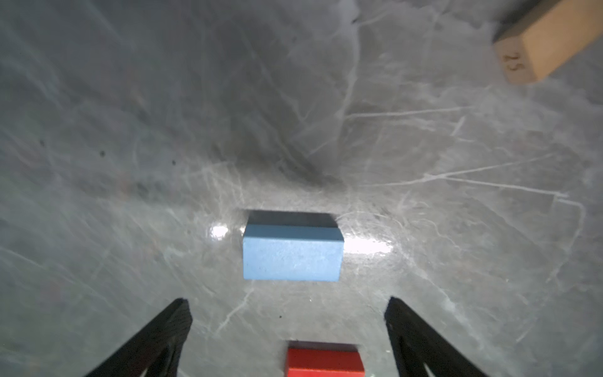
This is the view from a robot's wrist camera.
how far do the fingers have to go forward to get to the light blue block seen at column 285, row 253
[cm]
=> ~3.3cm.
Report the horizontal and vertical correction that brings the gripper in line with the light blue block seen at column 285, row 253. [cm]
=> Left 0.5cm, up 0.0cm.
